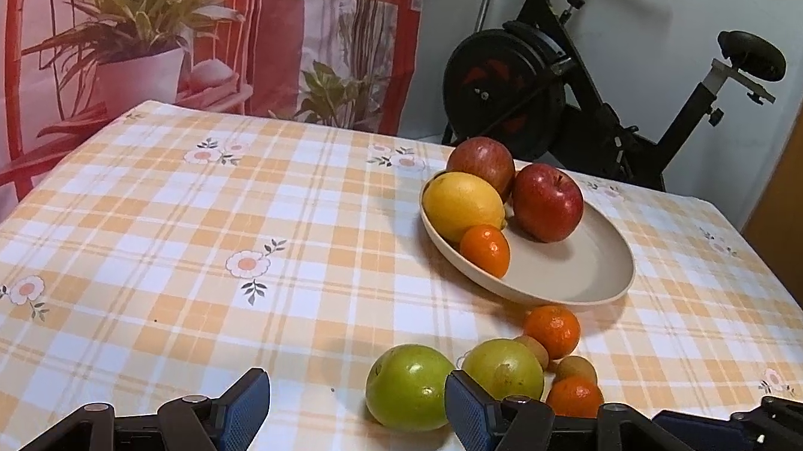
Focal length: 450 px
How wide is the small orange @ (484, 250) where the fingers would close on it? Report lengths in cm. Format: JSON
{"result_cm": 4}
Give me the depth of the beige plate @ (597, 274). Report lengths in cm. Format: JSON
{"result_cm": 35}
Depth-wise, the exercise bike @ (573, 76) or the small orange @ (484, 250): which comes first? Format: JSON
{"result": "small orange"}
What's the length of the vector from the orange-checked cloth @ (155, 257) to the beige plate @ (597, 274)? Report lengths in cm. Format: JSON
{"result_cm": 36}
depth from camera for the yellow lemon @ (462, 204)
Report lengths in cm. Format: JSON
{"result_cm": 32}
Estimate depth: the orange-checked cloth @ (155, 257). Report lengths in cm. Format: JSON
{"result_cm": 30}
